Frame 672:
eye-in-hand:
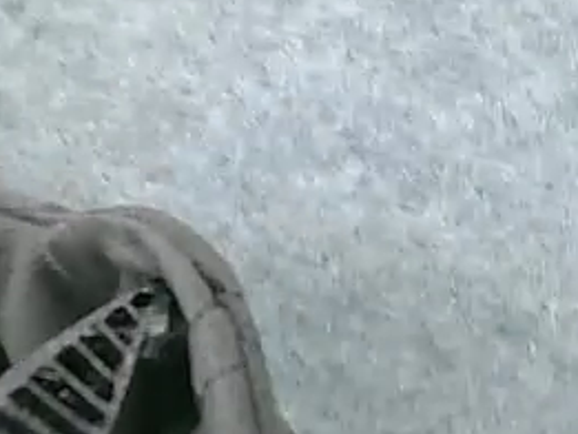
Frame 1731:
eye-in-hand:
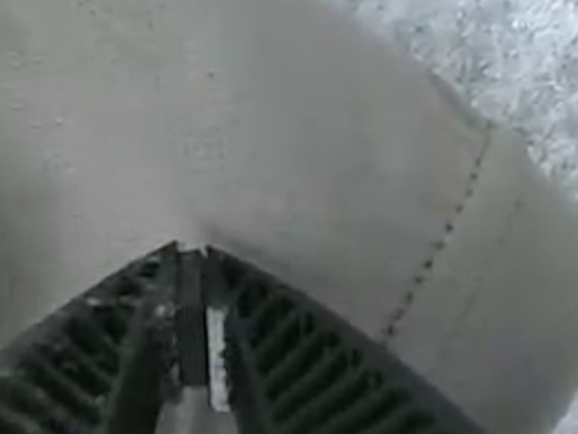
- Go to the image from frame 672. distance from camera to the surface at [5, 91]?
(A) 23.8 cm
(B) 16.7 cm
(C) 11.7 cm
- A
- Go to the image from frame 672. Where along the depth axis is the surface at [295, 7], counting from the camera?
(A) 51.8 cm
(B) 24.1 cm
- B
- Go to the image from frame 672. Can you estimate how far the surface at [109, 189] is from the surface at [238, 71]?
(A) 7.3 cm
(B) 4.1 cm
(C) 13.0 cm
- B
